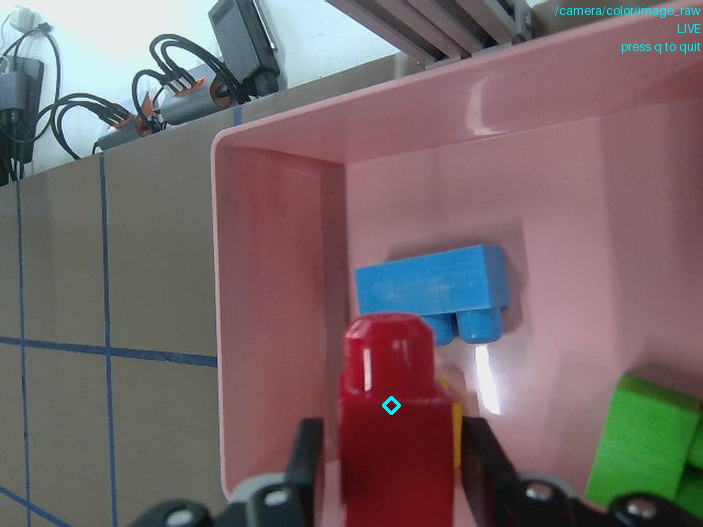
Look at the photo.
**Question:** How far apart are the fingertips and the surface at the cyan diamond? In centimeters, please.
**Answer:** About 2.9 cm from the surface at the cyan diamond.

